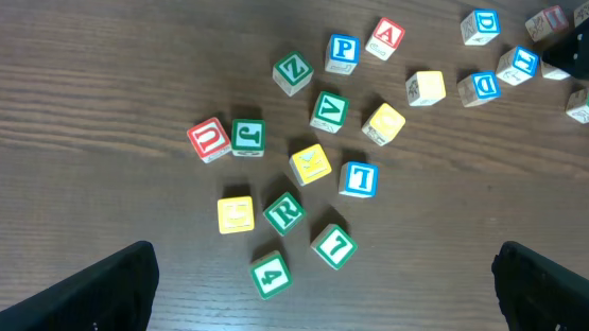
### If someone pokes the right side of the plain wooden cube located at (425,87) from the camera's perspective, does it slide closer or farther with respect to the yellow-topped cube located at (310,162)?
closer

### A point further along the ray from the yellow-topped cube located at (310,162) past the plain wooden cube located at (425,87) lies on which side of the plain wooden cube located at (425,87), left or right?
right

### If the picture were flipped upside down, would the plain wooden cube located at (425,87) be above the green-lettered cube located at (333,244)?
no

